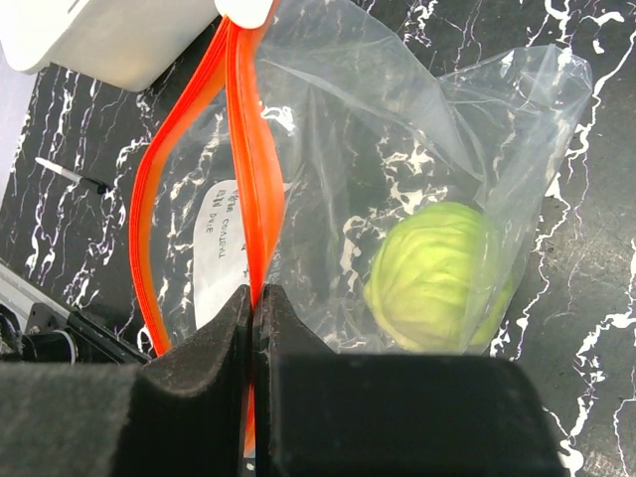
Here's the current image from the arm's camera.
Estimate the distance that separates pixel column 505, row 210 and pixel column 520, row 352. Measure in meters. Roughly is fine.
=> About 0.10 m
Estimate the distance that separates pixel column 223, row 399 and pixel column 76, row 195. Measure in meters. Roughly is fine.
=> About 0.57 m
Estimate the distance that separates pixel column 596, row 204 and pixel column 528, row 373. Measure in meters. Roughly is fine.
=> About 0.32 m
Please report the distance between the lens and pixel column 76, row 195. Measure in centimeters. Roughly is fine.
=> About 55 cm
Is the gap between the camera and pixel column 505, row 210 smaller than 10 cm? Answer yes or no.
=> No
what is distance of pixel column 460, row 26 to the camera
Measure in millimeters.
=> About 359 mm
